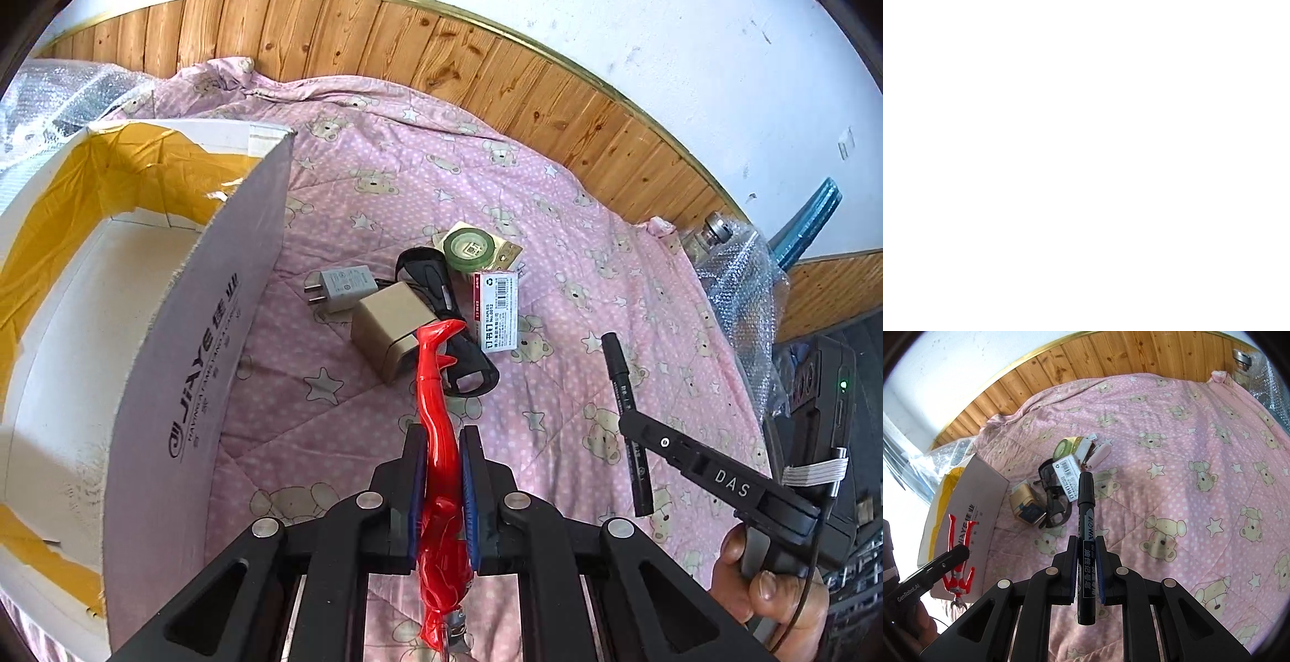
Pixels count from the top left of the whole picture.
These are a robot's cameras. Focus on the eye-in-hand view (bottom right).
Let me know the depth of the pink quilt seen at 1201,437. 9 inches
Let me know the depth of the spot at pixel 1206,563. 6 inches
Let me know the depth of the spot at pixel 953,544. 5 inches
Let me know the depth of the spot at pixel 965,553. 5 inches
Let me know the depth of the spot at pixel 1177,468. 8 inches
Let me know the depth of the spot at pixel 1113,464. 11 inches
